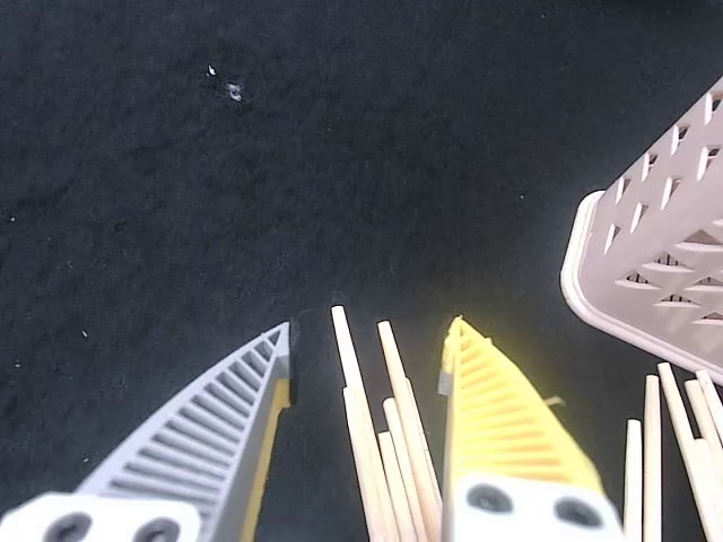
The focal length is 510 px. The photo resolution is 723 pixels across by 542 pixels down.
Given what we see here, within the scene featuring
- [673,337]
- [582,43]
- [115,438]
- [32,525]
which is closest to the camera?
[32,525]

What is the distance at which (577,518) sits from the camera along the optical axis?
0.074 metres

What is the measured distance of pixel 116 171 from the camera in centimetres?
21.2

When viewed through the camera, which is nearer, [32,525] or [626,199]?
[32,525]

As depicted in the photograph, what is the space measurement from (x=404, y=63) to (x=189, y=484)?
0.773ft

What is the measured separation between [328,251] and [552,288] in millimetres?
95

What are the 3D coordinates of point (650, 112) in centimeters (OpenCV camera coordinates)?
(16.0, -8.0, 27.4)

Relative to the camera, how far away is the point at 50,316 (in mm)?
182

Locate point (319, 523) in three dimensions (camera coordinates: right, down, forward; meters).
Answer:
(-0.010, 0.083, 0.165)

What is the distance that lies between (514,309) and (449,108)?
0.352 feet

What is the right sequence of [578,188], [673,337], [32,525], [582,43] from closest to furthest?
[32,525]
[673,337]
[578,188]
[582,43]

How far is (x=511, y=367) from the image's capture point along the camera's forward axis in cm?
11.2

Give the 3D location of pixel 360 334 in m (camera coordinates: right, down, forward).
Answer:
(0.004, 0.027, 0.195)

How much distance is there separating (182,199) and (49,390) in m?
0.085

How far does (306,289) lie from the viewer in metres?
0.200

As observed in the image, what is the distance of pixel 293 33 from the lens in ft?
0.861

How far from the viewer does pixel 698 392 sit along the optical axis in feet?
0.648

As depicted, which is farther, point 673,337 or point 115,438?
point 673,337

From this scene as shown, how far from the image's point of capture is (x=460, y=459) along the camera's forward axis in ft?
0.287

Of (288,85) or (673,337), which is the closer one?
(673,337)

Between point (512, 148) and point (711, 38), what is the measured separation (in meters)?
0.178

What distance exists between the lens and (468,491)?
7.7 centimetres

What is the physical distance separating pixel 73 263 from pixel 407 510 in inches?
5.78
